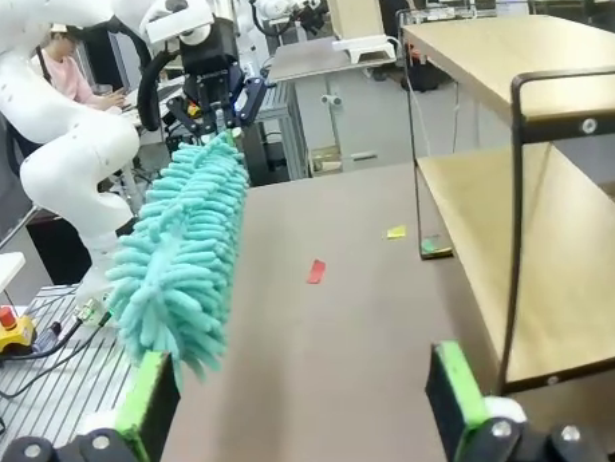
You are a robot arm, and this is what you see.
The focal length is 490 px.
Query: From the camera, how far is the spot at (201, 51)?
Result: 549 mm
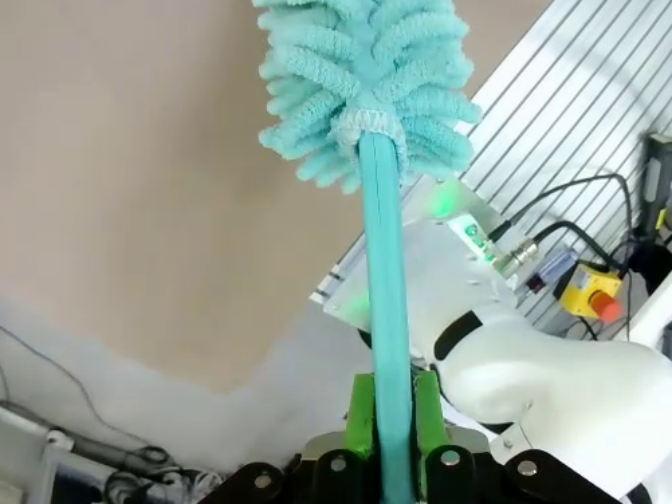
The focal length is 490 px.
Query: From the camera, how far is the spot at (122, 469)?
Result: 1652 mm
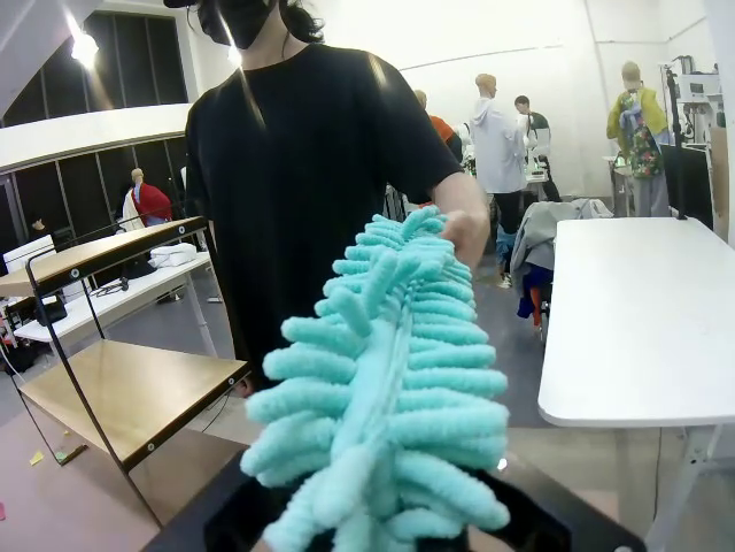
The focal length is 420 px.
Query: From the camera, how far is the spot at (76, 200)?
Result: 5662 mm
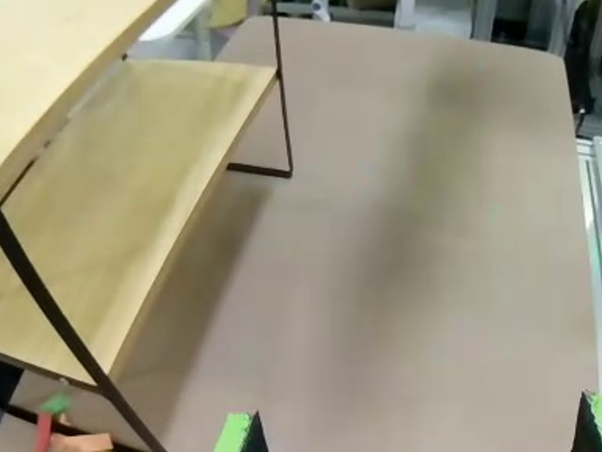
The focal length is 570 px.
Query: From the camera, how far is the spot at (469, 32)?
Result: 1994 mm
